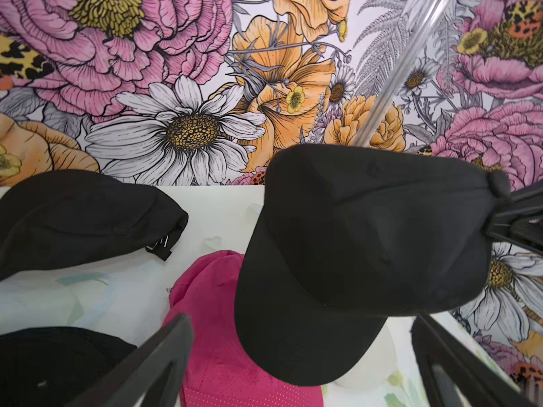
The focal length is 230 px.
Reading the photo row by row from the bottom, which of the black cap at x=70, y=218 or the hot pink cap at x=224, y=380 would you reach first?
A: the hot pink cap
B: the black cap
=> A
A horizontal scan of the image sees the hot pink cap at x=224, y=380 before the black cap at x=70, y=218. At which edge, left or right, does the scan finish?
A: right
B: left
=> B
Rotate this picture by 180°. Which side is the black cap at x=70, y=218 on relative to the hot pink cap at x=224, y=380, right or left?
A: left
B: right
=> B
